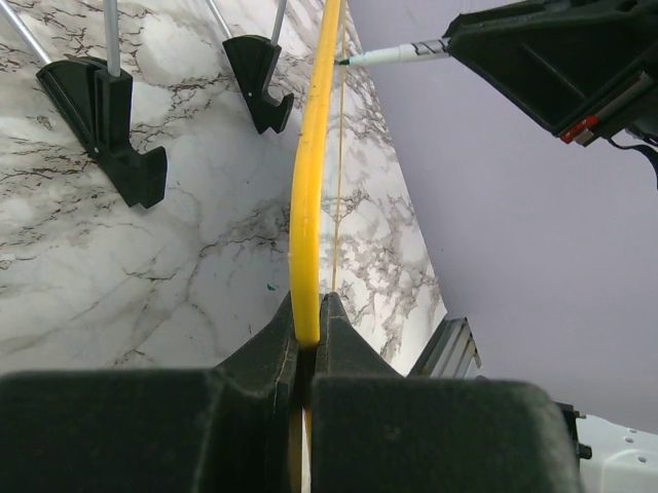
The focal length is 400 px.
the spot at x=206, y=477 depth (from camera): 3.7 cm
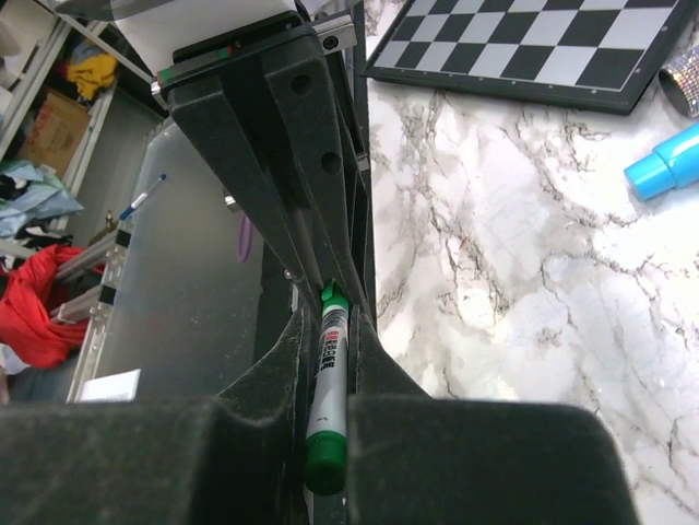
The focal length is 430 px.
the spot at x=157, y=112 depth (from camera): 268.0 cm
